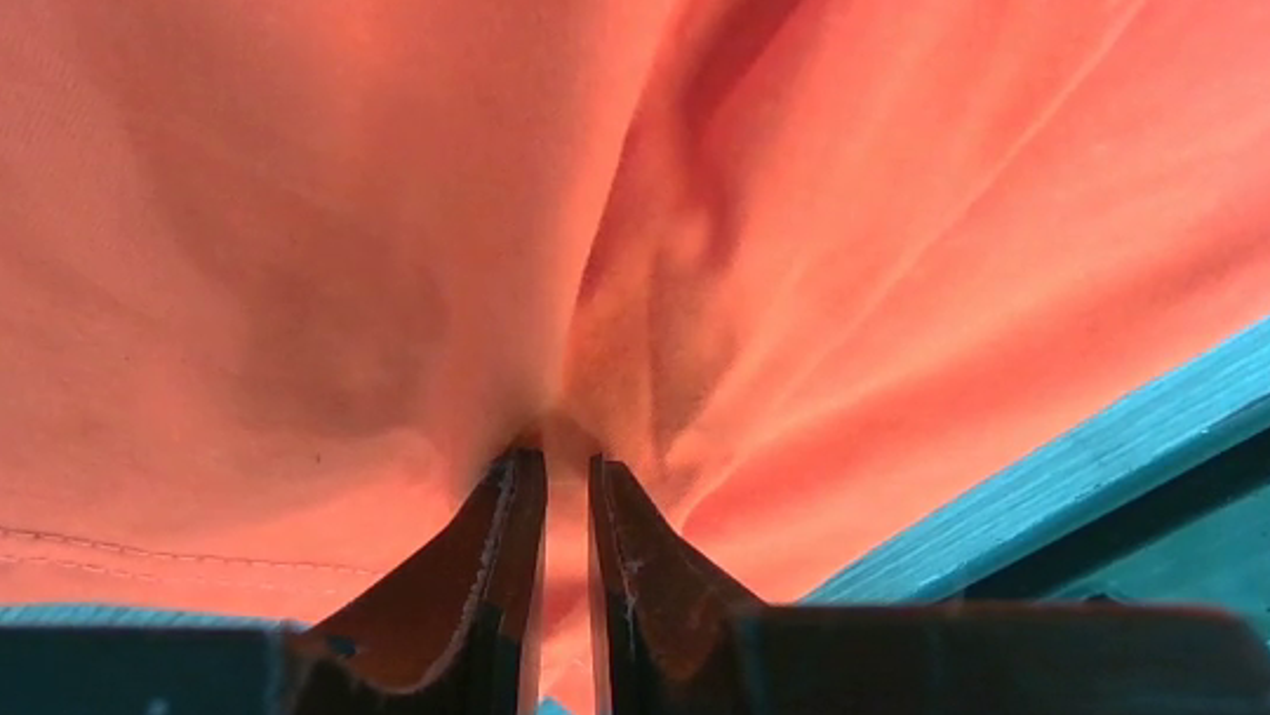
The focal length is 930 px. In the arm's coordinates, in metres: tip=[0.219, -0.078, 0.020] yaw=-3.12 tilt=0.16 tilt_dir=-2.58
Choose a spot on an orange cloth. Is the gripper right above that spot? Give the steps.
Orange cloth: at (781, 146)
Where the gripper would land: (562, 468)
Offset right in the image ≈ 0.026 m
Offset up in the image ≈ 0.059 m
Image right, in the arm's axes = (cos(yaw), sin(yaw)) = (cos(-3.12), sin(-3.12)) = (-1.000, -0.022)
Image up, in the arm's axes = (-sin(yaw), cos(yaw)) = (0.022, -1.000)
Move = offset right × image right + offset up × image up = 0.026 × (-1.000, -0.022) + 0.059 × (0.022, -1.000) = (-0.025, -0.060) m
Goal = tip + move = (0.219, -0.078) + (-0.025, -0.060) = (0.194, -0.138) m
Length of the move = √((-0.025)² + (-0.060)²) = 0.065 m
Lined up (within 0.02 m)? 0.065 ≥ 0.02, so no
